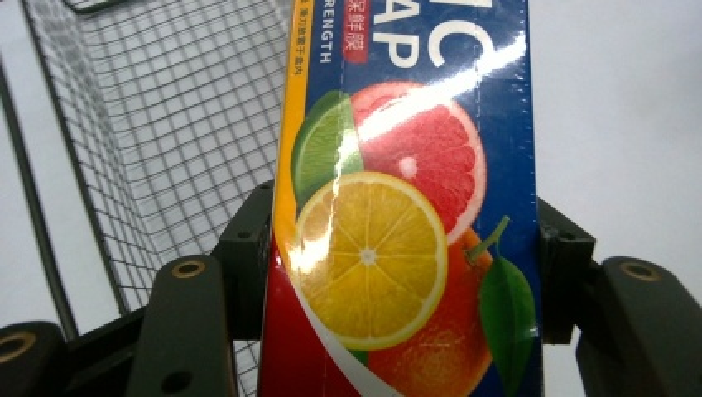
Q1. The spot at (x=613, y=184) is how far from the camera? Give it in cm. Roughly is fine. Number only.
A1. 27

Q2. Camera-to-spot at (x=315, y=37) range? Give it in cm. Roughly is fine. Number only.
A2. 8

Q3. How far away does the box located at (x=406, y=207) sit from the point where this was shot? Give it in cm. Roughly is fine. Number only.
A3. 7

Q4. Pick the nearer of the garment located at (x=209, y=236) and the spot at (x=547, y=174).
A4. not in this picture

